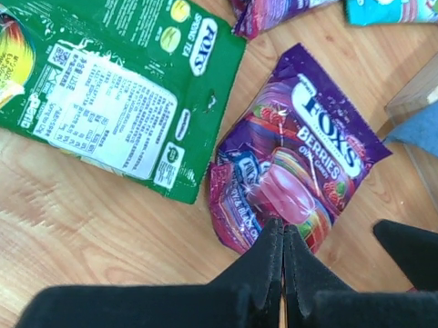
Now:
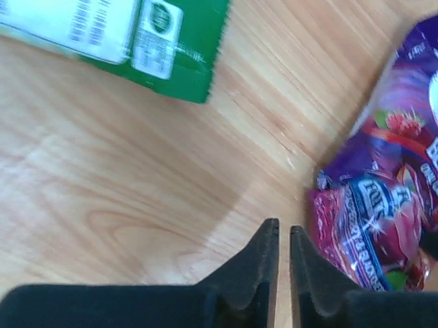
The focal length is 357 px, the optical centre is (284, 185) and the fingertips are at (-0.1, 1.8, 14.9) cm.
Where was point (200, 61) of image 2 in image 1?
[193, 180]
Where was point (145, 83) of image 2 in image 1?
[159, 191]
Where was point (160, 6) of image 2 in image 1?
[173, 148]
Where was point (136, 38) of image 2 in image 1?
[157, 166]
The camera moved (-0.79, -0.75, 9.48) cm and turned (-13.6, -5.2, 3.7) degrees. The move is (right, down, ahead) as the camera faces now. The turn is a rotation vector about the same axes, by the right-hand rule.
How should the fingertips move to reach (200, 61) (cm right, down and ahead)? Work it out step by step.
Same point in image 1: (193, 180)
Lens distortion: small
With the camera's turn undone = (193, 180) rotated by (13.6, 5.2, -3.7) degrees = (222, 99)
Disparity in y = 99 - 61 = 38 px
Pixels from centre = 99 - 185 = -86 px
Depth = (focal length × move down - pixels from centre × move ahead) / disparity = (357 × (-0.75) - (-86) × 9.48) / 38 = (-267.75 - (-815.28)) / 38 = 547.53 / 38 = 14.4 cm
Right of the camera = (x - centre x) × depth / focal length = (200 - 284) × 14.4 / 357 = -3.4 cm
Down from the camera = (y - centre y) × depth / focal length = (61 - 185) × 14.4 / 357 = -5.0 cm
From the fingertips = (right, down, depth) - fingertips = (-3.4, -5.0, 14.4) - (-0.1, 1.8, 14.9) = (-3.3, -6.8, -0.5) cm
Between the fingers? no
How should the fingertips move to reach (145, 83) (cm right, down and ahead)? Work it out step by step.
Same point in image 1: (159, 191)
Lens distortion: small
With the camera's turn undone = (159, 191) rotated by (13.6, 5.2, -3.7) degrees = (190, 113)
Disparity in x = 190 - 145 = 45 px
Pixels from centre = 190 - 284 = -94 px
Depth = (focal length × move right - pixels from centre × move ahead) / disparity = (357 × (-0.79) - (-94) × 9.48) / 45 = (-282.03 - (-891.12)) / 45 = 609.09 / 45 = 13.5 cm
Right of the camera = (x - centre x) × depth / focal length = (145 - 284) × 13.5 / 357 = -5.3 cm
Down from the camera = (y - centre y) × depth / focal length = (83 - 185) × 13.5 / 357 = -3.9 cm
From the fingertips = (right, down, depth) - fingertips = (-5.3, -3.9, 13.5) - (-0.1, 1.8, 14.9) = (-5.2, -5.7, -1.4) cm
Between the fingers? no
